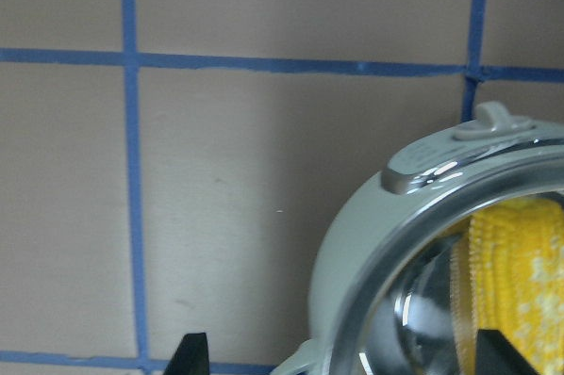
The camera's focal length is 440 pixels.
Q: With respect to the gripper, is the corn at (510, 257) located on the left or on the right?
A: right
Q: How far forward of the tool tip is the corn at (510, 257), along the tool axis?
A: 7.9 cm
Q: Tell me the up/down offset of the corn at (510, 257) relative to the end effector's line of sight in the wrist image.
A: 0.9 cm up
